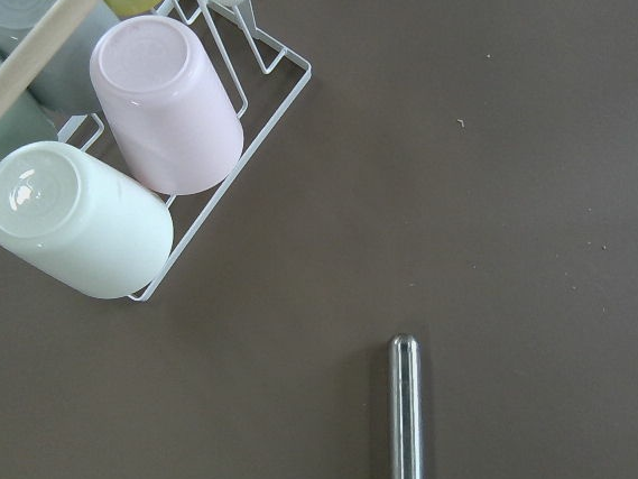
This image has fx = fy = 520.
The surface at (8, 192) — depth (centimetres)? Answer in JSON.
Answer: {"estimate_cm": 24.6}
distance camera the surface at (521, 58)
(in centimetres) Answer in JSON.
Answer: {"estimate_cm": 43.6}
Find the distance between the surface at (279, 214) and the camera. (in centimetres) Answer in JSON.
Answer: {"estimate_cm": 41.4}
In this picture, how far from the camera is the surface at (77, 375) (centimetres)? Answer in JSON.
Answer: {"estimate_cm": 39.3}
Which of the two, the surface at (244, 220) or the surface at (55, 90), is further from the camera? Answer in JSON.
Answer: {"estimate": "surface at (244, 220)"}
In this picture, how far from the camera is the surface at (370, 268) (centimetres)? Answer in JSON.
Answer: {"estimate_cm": 40.7}
